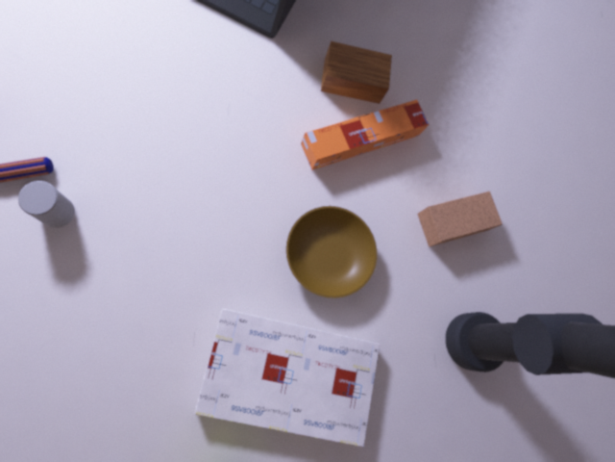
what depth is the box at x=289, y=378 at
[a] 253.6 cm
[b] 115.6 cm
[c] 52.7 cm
c
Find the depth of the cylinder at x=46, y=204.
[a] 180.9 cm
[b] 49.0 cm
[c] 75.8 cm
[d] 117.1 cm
b
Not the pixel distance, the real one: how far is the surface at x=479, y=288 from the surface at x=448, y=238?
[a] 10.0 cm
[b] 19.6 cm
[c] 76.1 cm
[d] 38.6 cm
a
